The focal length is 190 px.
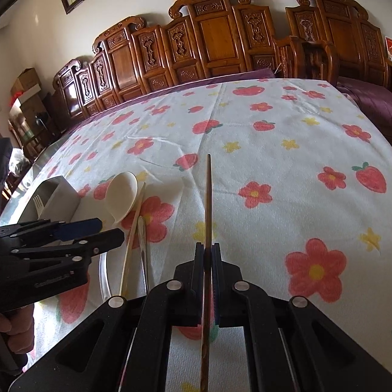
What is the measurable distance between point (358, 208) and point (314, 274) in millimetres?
89

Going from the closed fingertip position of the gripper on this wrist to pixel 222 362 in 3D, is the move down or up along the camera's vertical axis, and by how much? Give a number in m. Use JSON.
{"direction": "down", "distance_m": 0.079}

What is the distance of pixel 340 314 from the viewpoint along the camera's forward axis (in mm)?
86

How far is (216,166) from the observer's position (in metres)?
0.23

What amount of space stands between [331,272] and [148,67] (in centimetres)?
141.4

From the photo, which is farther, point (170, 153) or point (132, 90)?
point (132, 90)

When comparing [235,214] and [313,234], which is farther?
[235,214]

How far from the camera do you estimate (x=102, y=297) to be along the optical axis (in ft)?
0.51

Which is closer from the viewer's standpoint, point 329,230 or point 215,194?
point 329,230

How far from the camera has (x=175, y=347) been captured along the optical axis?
110 mm

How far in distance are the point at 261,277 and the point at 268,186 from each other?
98 millimetres

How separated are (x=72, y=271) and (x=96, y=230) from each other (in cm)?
10.4

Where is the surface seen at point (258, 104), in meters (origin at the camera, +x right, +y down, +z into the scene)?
(0.123, -0.184, 0.325)

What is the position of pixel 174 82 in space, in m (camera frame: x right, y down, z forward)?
(-0.155, -0.764, 1.083)

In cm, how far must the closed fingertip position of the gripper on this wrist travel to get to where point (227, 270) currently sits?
3.6

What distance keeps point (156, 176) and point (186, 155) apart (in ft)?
0.17

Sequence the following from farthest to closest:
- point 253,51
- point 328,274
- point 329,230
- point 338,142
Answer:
1. point 253,51
2. point 338,142
3. point 329,230
4. point 328,274

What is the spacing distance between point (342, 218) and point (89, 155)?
50.3 cm

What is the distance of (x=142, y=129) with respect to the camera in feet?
1.28

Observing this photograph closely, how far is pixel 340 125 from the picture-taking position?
0.734 ft

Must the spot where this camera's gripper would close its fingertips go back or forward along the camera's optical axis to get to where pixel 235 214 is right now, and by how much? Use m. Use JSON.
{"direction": "forward", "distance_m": 0.050}

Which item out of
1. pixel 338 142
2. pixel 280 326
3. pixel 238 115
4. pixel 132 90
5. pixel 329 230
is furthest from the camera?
pixel 132 90

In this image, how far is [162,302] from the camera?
0.07 m

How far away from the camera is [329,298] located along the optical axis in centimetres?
9.9

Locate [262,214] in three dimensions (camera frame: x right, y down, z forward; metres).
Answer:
(0.063, 0.017, 0.169)

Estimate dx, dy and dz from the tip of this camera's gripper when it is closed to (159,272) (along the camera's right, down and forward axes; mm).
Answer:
(-43, 29, 32)

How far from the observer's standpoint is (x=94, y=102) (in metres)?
1.31
